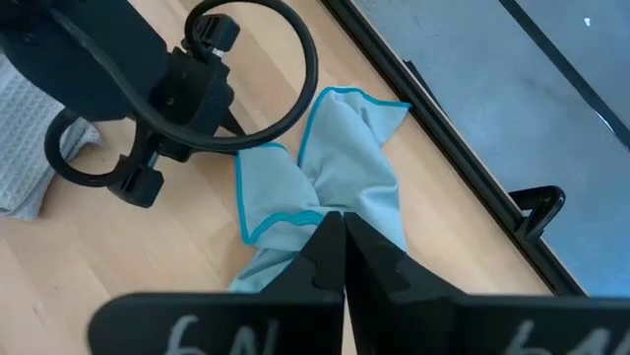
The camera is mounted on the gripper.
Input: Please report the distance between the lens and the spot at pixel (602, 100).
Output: Looks like 142.7cm.
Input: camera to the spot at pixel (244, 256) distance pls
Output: Depth: 34.6cm.
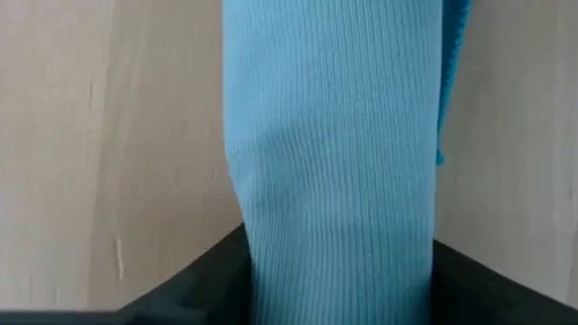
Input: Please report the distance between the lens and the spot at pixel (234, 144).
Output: Looks like 8.9cm.
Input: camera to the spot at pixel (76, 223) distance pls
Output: Depth: 11.2cm.
